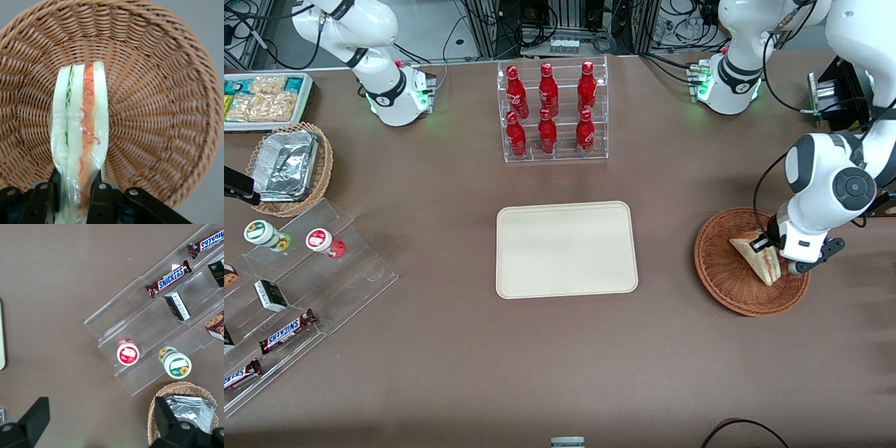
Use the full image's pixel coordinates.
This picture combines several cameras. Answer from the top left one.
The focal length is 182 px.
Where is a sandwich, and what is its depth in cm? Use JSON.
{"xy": [80, 135], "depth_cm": 14.6}
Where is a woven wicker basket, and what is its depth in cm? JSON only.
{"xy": [166, 93], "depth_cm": 24.1}
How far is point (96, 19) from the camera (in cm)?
20.2
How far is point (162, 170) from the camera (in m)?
0.25
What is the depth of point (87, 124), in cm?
15.0
